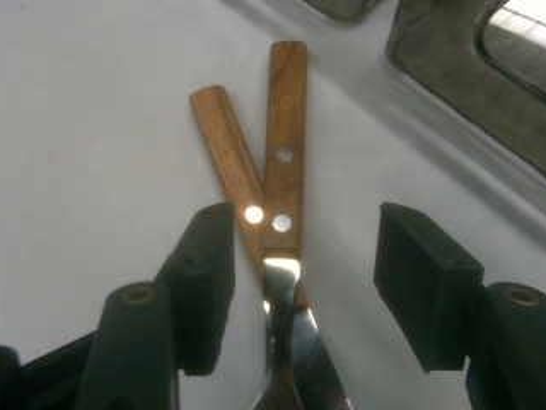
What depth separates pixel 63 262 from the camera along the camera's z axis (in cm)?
14.6

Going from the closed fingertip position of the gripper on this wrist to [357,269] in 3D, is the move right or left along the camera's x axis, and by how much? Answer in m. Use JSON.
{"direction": "right", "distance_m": 0.022}

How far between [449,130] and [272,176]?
7.8 cm

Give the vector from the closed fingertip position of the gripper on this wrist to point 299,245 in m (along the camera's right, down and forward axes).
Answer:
(0.000, 0.007, 0.010)

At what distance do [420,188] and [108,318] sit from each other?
0.122 m

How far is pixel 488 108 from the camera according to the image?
138mm

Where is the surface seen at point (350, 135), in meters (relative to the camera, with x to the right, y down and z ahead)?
(0.032, -0.029, 0.155)

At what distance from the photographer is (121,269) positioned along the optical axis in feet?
0.470

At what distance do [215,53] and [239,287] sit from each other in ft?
0.359

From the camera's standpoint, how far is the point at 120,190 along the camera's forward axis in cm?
15.5

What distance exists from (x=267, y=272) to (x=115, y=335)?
63 mm

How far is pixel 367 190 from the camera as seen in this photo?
147 mm

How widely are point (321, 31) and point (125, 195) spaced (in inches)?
4.58

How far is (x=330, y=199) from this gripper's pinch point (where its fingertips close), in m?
0.038

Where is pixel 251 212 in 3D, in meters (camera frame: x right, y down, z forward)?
(-0.007, 0.003, 0.128)

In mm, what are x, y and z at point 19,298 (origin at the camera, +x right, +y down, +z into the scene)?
(-98, 36, 142)

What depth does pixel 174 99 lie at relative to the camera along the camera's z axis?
0.550 ft

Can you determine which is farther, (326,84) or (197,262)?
(326,84)

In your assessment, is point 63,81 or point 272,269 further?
point 63,81

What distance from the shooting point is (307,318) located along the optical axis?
0.108 metres

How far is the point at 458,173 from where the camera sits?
146 millimetres

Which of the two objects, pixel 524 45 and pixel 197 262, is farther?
pixel 524 45

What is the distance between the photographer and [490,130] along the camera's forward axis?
5.72 inches

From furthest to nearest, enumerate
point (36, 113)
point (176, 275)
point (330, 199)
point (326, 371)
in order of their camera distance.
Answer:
point (36, 113) → point (330, 199) → point (326, 371) → point (176, 275)

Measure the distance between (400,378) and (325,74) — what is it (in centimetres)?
12.6

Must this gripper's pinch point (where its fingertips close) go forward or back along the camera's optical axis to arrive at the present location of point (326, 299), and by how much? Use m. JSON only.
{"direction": "forward", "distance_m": 0.022}

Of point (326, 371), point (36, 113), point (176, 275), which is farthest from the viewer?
point (36, 113)
